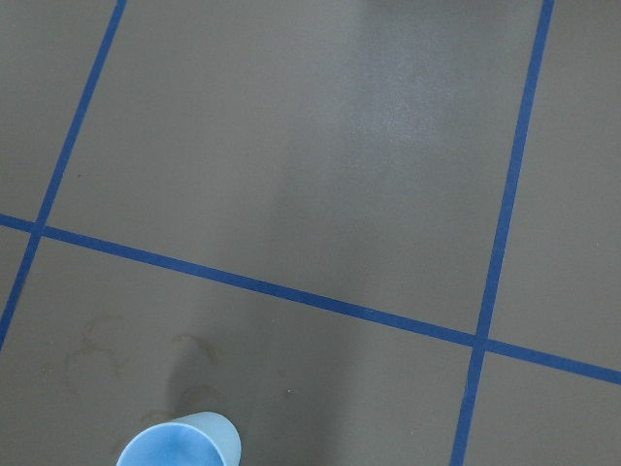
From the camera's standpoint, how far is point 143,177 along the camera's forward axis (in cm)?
40.9

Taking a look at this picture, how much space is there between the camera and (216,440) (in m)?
0.300

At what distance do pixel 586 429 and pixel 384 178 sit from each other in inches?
10.14

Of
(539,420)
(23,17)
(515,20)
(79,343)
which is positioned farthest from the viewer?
(23,17)

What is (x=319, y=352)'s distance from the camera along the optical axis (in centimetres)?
37.3

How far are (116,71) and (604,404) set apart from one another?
20.29 inches

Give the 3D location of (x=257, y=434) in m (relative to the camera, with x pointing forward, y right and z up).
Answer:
(0.366, -0.043, -0.166)

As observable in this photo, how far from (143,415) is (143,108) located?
0.274 meters

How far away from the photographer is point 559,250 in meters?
0.375

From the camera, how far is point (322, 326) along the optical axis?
37.7cm

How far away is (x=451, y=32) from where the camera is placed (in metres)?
0.414

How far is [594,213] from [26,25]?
0.560 meters

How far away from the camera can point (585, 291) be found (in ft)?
1.208

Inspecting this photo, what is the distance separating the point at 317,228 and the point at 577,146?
0.238 m

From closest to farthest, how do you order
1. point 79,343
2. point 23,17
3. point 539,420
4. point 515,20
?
point 539,420
point 79,343
point 515,20
point 23,17

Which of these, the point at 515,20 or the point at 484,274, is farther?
the point at 515,20

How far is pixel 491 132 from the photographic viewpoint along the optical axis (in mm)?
396

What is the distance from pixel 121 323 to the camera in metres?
0.387

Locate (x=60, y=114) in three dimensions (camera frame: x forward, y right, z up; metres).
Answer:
(0.424, -0.237, 0.111)

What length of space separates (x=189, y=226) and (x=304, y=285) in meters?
0.115

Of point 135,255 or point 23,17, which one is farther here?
point 23,17

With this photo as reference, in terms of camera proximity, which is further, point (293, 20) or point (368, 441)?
point (293, 20)

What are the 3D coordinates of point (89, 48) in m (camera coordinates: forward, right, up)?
(0.434, -0.215, 0.178)
